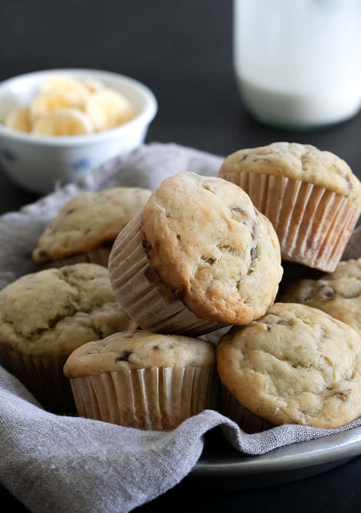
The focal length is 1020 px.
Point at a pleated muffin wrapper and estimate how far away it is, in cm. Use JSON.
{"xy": [146, 396], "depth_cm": 40.2}
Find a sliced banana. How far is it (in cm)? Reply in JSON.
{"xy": [63, 123], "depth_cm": 65.7}
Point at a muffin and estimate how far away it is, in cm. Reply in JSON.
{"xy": [196, 258], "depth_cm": 40.2}
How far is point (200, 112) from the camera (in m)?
0.84
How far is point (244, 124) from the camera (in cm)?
80.5
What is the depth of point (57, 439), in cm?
38.0
